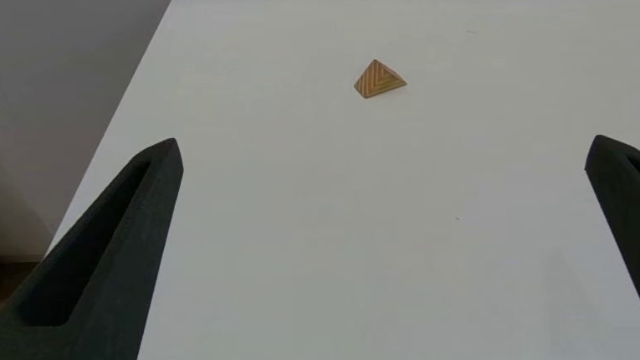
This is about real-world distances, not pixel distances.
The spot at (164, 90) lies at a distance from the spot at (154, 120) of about 5 cm.
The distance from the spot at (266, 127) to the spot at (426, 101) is 15 cm.
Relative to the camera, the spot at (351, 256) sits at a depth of 39 cm.
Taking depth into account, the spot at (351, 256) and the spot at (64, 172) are 79 cm apart.
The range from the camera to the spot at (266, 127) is 50 cm.
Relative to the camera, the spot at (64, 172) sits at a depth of 101 cm.
